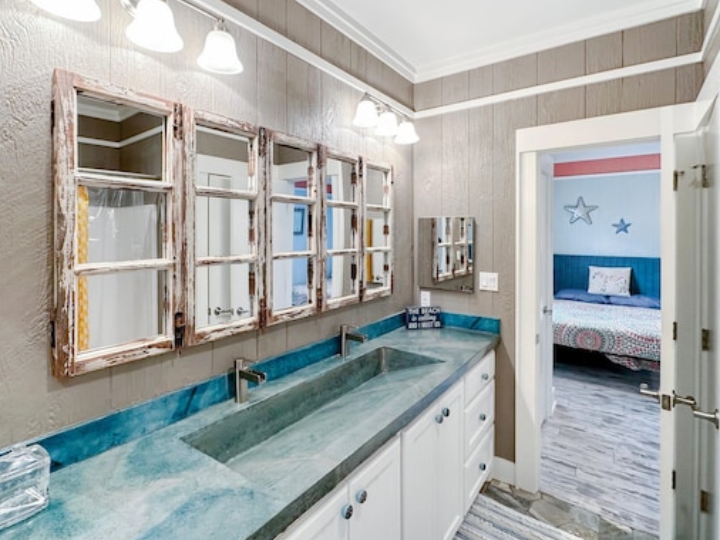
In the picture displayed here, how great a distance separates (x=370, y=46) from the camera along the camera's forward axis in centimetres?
223

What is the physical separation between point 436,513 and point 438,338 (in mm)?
899

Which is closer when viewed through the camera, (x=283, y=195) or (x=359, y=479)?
(x=359, y=479)

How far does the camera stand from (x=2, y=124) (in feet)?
3.05

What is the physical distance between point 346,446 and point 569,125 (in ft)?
6.72

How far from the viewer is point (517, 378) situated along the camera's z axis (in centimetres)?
249

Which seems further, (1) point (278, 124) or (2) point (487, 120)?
(2) point (487, 120)

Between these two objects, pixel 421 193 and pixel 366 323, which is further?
pixel 421 193

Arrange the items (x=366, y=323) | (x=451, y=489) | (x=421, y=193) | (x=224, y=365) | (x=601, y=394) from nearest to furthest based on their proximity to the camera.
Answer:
(x=224, y=365) < (x=451, y=489) < (x=366, y=323) < (x=421, y=193) < (x=601, y=394)

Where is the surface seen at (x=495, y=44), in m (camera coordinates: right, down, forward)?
(0.80, -1.35, 2.34)

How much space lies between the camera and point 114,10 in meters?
1.12

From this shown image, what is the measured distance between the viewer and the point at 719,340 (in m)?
1.28

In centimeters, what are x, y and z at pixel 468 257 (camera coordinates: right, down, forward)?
(69, -8, 257)

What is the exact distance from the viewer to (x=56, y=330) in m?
1.03

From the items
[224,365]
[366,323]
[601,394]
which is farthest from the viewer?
[601,394]

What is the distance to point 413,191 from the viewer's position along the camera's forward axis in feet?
9.01

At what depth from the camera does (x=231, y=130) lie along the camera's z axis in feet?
4.78

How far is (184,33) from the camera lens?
1.31 m

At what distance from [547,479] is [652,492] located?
0.57m

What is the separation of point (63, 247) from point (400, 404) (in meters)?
1.19

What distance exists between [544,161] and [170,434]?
293 centimetres

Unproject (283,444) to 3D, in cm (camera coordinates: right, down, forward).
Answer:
(-27, 60, 141)

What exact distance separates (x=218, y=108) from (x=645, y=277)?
6044mm
